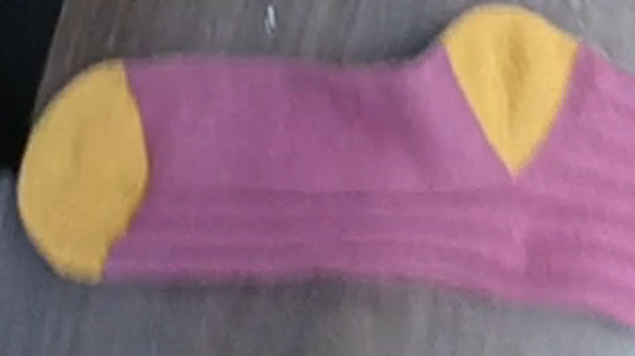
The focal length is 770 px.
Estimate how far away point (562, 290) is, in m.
0.231
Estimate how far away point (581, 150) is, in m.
0.233
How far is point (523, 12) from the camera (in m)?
0.240
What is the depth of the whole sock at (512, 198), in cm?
23.8
